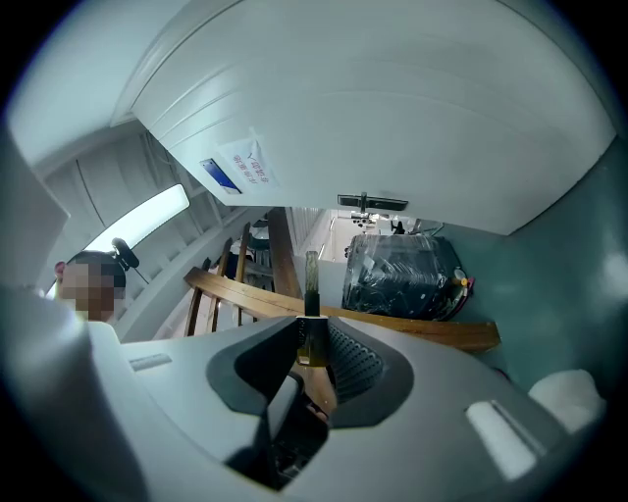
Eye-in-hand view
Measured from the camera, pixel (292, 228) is 127.5 inches away.
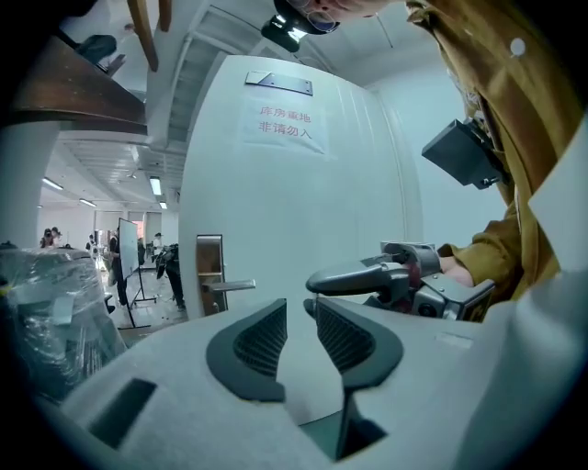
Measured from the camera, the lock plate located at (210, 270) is 12.9 inches away.
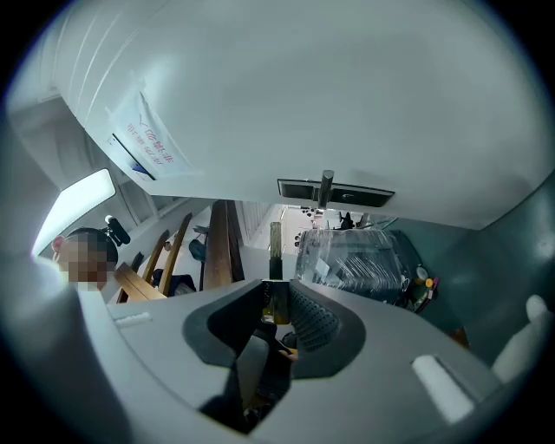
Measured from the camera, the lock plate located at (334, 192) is 12.6 inches away.
